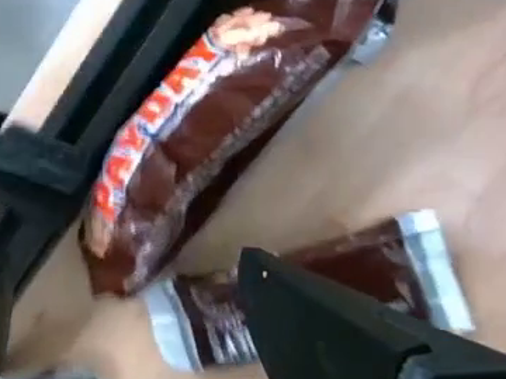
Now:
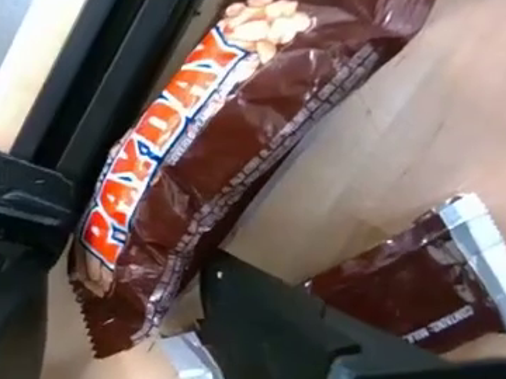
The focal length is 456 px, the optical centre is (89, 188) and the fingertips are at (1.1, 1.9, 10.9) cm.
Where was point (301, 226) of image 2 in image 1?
[281, 214]
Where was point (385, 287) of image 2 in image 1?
[342, 272]
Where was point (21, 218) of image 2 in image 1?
[43, 185]
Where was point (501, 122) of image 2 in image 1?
[449, 141]
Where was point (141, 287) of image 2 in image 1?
[133, 243]
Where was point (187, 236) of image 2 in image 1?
[174, 199]
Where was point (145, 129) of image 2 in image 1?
[145, 113]
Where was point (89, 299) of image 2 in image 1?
[93, 260]
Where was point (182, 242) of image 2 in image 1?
[169, 205]
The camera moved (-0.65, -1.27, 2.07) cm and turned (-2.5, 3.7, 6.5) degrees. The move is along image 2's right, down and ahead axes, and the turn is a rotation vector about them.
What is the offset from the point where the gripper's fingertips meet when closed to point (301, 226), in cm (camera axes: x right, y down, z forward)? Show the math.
Match in image 1: (281, 214)
Lens distortion: small
Corrected for the turn = (281, 214) rotated by (2.5, -3.7, -6.5) degrees = (248, 174)
Shift in x = 248 - 301 = -53 px
Pixels from centre = 248 - 89 = 159 px
Depth = (focal length × move right - pixels from centre × move ahead) / shift = (456 × (-0.65) - 159 × 2.07) / (-53) = (-296.4 - 329.13) / (-53) = -625.53 / (-53) = 11.8 cm
Right of the camera = (x - centre x) × depth / focal length = (301 - 89) × 11.8 / 456 = 5.5 cm
Down from the camera = (y - centre y) × depth / focal length = (226 - 188) × 11.8 / 456 = 1.0 cm
Offset = (right, down, depth) - fingertips = (5.5, 1.0, 11.8) - (1.1, 1.9, 10.9) = (4.4, -0.9, 0.9) cm
Between the fingers? maybe
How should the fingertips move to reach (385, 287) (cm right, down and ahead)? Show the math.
Match in image 1: (342, 272)
Lens distortion: small
Corrected for the turn = (342, 272) rotated by (2.5, -3.7, -6.5) degrees = (310, 223)
Shift in x = 310 - 385 = -75 px
Pixels from centre = 310 - 89 = 221 px
Depth = (focal length × move right - pixels from centre × move ahead) / shift = (456 × (-0.65) - 221 × 2.07) / (-75) = (-296.4 - 457.47) / (-75) = -753.87 / (-75) = 10.1 cm
Right of the camera = (x - centre x) × depth / focal length = (385 - 89) × 10.1 / 456 = 6.6 cm
Down from the camera = (y - centre y) × depth / focal length = (287 - 188) × 10.1 / 456 = 2.2 cm
Offset = (right, down, depth) - fingertips = (6.6, 2.2, 10.1) - (1.1, 1.9, 10.9) = (5.5, 0.3, -0.8) cm
Between the fingers? no
